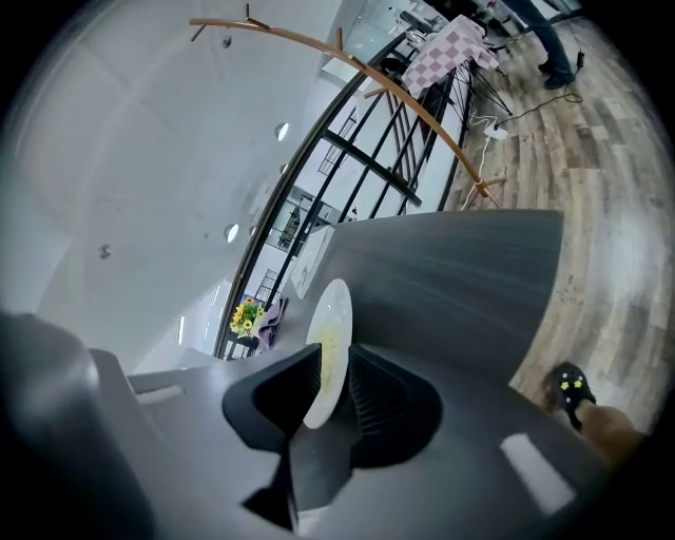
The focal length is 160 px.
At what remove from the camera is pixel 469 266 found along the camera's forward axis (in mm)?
78

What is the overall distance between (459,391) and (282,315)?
53.0 cm

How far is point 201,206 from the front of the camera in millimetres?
3017

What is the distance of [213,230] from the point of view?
386.7 centimetres

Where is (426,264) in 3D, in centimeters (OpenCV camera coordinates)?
(6.9, -0.2, 10.9)

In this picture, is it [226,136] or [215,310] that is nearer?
[226,136]

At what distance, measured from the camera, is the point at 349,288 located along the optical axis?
196mm

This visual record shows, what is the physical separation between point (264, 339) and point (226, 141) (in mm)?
4282

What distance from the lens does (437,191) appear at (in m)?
1.01

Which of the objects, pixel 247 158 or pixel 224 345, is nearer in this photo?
pixel 224 345

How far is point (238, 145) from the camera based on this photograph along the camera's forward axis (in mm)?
2989

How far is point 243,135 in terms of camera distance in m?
2.90

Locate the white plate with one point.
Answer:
[334,317]

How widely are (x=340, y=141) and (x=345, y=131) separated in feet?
13.21

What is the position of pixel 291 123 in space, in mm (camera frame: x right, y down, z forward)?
(-1219, -4213, 3675)

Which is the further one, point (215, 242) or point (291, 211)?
point (291, 211)

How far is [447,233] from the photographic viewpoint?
0.330ft

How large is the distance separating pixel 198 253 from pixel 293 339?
16.046 ft
